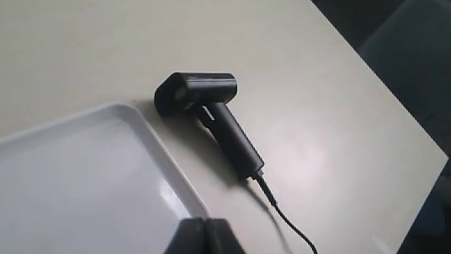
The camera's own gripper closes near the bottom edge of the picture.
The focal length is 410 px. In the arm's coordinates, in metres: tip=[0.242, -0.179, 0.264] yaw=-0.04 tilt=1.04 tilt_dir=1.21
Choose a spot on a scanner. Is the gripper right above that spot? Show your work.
Scanner: at (209, 116)
Spot straight below the gripper: below the picture
Error right in the picture ~ 0.155 m
Error up in the picture ~ 0.291 m
Picture right, in the arm's axes = (cos(yaw), sin(yaw)) = (cos(-0.04), sin(-0.04)) = (0.999, -0.040)
Picture up, in the arm's axes = (-sin(yaw), cos(yaw)) = (0.040, 0.999)
Move = error right * picture right + error up * picture up = 0.155 * (0.999, -0.040) + 0.291 * (0.040, 0.999) = (0.166, 0.285) m
New position = tip + move = (0.242, -0.179) + (0.166, 0.285) = (0.408, 0.106) m
Distance to move = sqrt(0.166**2 + 0.285**2) = 0.330 m
Lined up (within 0.02 m)? 0.330 >= 0.02, so no
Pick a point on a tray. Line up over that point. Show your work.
Tray: at (38, 217)
Spot straight below the gripper: below the picture
Error right in the picture ~ -0.019 m
Error up in the picture ~ 0.118 m
Picture right, in the arm's axes = (cos(yaw), sin(yaw)) = (cos(-0.04), sin(-0.04)) = (0.999, -0.040)
Picture up, in the arm's axes = (-sin(yaw), cos(yaw)) = (0.040, 0.999)
Move = error right * picture right + error up * picture up = -0.019 * (0.999, -0.040) + 0.118 * (0.040, 0.999) = (-0.014, 0.119) m
New position = tip + move = (0.242, -0.179) + (-0.014, 0.119) = (0.228, -0.060) m
Distance to move = sqrt((-0.014)**2 + 0.119**2) = 0.120 m
Lined up already (within 0.02 m)? 0.120 >= 0.02, so no
